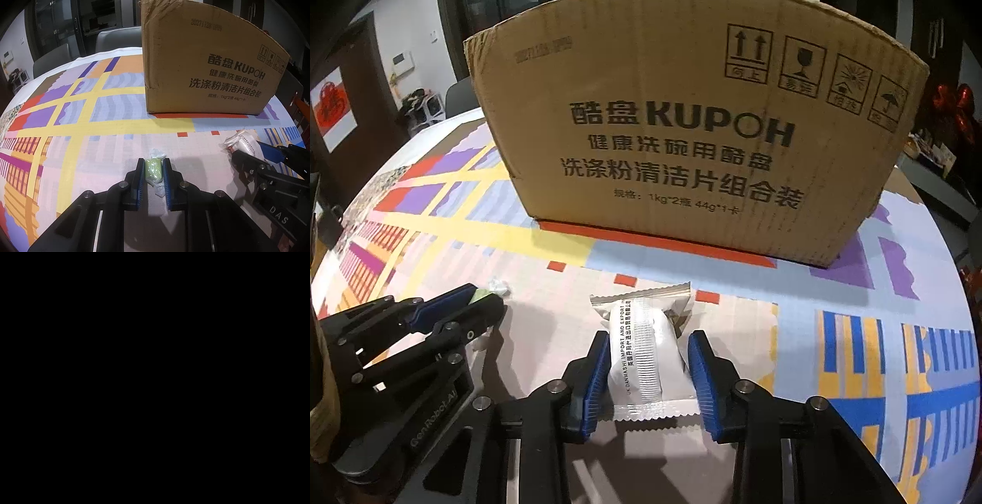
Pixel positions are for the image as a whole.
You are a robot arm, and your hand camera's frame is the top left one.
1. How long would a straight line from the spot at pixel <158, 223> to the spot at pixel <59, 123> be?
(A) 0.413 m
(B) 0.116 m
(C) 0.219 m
(C)
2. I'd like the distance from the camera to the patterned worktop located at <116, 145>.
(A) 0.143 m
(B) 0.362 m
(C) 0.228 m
(A)
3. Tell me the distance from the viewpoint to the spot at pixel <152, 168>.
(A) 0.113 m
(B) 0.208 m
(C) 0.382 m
(A)
